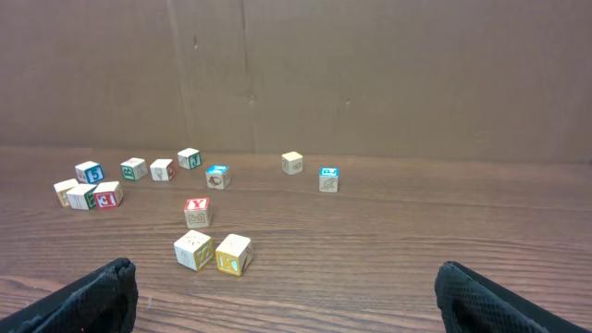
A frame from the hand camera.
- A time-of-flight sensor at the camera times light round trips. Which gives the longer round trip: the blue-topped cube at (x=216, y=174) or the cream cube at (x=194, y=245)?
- The blue-topped cube.
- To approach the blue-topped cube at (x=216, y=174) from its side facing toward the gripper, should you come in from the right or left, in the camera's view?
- Right.
